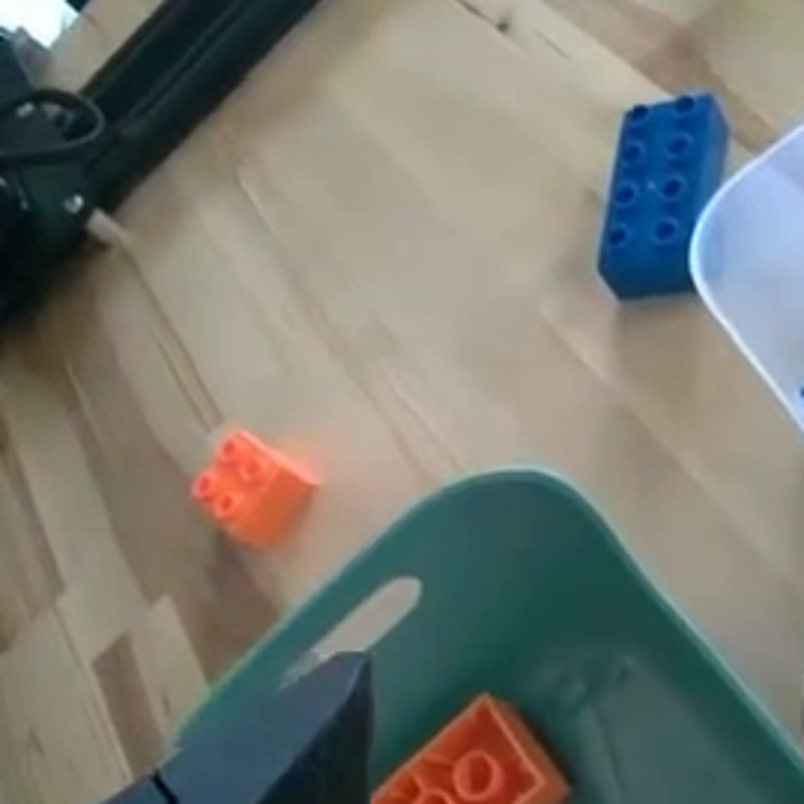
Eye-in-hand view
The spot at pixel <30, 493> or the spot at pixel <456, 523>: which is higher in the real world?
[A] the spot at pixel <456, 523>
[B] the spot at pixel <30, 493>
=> [A] the spot at pixel <456, 523>
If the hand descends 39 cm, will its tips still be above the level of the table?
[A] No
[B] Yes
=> [A] No
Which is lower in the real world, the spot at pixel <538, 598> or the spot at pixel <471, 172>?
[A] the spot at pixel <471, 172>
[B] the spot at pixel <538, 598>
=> [A] the spot at pixel <471, 172>
